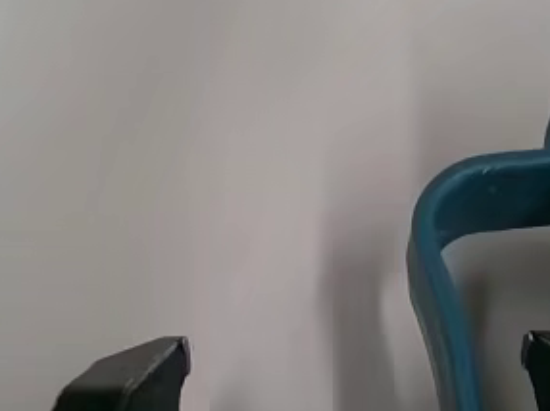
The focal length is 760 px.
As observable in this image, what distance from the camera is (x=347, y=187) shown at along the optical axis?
0.152 m

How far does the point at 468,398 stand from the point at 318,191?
0.068 metres

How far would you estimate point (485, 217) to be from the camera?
11.0 cm

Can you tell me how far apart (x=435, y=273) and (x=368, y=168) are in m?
0.059

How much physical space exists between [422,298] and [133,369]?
4.0 centimetres

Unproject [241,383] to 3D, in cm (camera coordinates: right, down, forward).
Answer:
(-0.6, 2.9, 12.4)

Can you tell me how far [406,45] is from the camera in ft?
0.593

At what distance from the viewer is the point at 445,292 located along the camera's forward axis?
3.83 inches

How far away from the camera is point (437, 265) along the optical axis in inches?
3.88

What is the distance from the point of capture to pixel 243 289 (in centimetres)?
13.5

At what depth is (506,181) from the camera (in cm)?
10.4

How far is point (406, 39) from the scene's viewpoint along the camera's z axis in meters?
0.182

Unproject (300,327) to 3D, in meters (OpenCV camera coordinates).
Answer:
(0.005, 0.021, 0.131)

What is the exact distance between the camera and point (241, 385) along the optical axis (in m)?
0.123

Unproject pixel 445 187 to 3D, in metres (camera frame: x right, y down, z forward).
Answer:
(0.023, -0.002, 0.104)
